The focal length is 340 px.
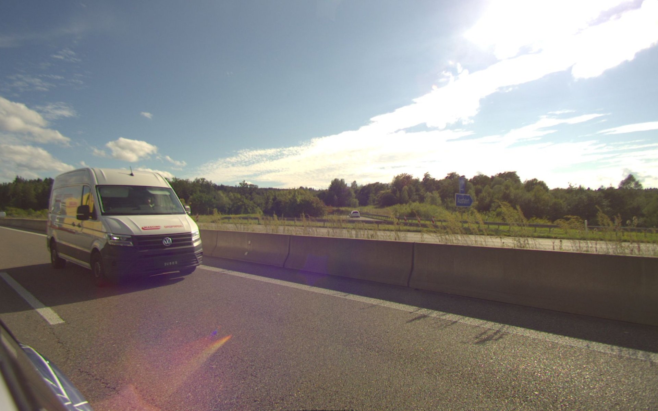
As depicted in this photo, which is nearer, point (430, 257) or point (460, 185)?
point (430, 257)

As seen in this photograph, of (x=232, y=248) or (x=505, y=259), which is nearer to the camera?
(x=505, y=259)

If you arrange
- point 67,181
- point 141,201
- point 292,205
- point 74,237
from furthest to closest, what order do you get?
point 292,205
point 141,201
point 67,181
point 74,237

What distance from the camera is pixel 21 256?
12272mm

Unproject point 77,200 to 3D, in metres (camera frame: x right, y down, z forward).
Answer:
(-5.75, -0.08, 7.99)

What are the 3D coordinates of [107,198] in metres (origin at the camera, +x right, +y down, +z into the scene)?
(-5.48, -0.14, 8.64)

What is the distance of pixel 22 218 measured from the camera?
37406 millimetres

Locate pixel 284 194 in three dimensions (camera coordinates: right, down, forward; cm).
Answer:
(-823, -204, 7188)

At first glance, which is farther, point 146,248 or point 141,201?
point 141,201

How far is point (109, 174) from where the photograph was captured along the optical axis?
9.31 meters

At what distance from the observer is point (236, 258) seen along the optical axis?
10.1m

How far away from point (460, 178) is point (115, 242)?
23.5 m

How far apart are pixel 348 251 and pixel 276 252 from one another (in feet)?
7.96

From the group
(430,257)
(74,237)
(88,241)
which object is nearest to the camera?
(430,257)

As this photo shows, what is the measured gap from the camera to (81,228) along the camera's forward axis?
24.9ft

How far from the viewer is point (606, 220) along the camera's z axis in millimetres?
69524

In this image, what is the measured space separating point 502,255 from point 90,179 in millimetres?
9442

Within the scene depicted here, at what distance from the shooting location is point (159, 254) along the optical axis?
793 cm

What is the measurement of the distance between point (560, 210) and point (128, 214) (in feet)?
299

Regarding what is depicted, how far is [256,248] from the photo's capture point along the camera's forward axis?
32.1 ft

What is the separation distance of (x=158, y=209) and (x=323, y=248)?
4550 mm

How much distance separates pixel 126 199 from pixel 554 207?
89.4 m

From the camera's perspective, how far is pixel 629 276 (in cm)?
454
